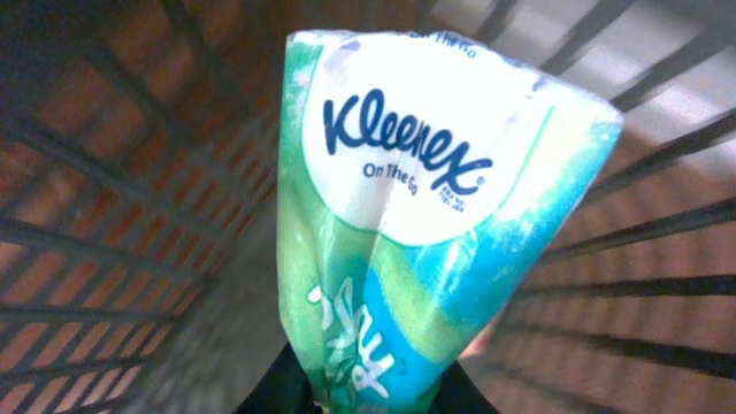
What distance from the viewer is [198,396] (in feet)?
0.984

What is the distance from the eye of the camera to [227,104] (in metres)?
0.209

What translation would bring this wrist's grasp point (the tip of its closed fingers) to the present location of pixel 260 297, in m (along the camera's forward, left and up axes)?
(0.220, 0.091, -0.042)

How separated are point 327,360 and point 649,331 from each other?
0.615 feet

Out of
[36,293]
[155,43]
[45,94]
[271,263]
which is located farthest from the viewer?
[271,263]

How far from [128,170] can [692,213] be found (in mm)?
274

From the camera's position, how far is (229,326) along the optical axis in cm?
31.0

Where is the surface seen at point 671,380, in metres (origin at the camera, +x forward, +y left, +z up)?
(0.158, -0.129, -0.074)

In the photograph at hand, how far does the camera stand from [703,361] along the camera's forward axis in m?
0.150

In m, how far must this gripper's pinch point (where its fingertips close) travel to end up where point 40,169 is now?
0.144

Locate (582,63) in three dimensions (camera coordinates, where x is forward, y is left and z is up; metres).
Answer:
(0.167, -0.096, 0.065)

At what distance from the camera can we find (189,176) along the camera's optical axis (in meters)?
0.217

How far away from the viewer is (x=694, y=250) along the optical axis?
0.179m

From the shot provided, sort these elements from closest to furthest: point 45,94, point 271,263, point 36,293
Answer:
point 45,94, point 36,293, point 271,263

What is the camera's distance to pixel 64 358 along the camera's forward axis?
0.217m

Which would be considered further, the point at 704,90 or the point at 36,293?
the point at 36,293

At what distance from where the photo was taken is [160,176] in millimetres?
198

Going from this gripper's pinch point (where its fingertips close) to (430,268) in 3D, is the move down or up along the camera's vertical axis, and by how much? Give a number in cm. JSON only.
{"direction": "up", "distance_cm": 2.4}

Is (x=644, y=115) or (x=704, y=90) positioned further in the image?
(x=644, y=115)

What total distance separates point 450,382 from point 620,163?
188 mm

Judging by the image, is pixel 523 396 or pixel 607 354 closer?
pixel 607 354

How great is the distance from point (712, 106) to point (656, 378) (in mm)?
119

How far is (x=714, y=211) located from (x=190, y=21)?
0.251 meters

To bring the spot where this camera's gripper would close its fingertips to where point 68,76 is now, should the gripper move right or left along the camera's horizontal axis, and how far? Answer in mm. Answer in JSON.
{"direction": "left", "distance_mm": 107}

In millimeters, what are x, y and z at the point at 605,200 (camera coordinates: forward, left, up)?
(226, -145, 4)

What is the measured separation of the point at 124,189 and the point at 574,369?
262 millimetres

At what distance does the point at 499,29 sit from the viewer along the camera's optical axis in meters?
0.178
